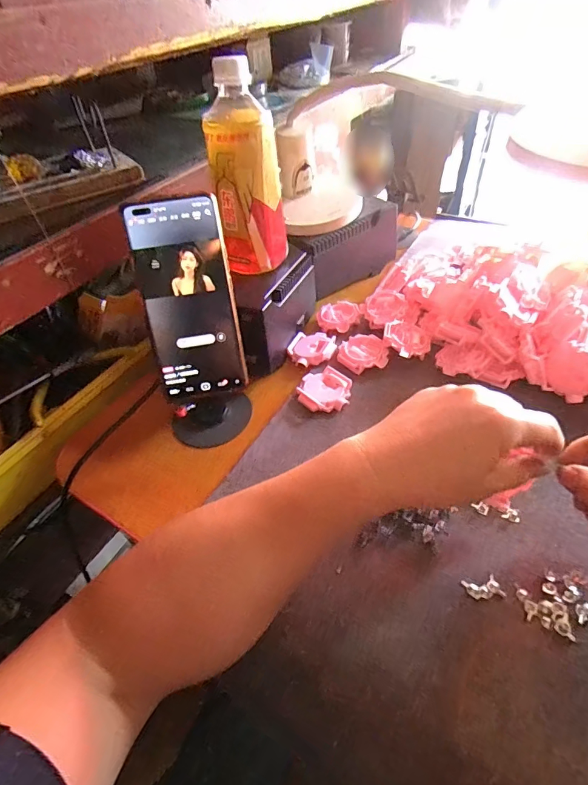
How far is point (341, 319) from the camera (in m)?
0.503
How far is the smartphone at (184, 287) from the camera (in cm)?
34.6
